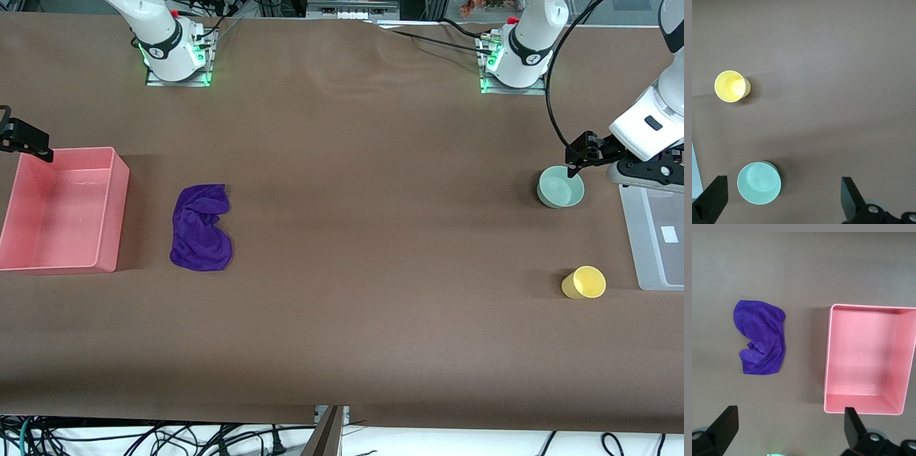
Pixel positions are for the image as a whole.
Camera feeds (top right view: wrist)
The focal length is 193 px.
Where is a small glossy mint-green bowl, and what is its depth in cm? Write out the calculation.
Pixel: (759, 183)
Edge pixels: (737, 188), (780, 178)
Size in the image = √((780 - 737)² + (188 - 178)²) = 44 px
Real size ≈ 12.1 cm
Depth = focal length · real size / size in the image = 193 · 12.1 / 44 = 53.1 cm
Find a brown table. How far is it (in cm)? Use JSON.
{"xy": [860, 85], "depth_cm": 53.1}
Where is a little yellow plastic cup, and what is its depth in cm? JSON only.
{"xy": [732, 87], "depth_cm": 53.8}
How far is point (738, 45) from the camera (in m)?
0.533
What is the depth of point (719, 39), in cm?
53.3
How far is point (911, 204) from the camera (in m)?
0.563
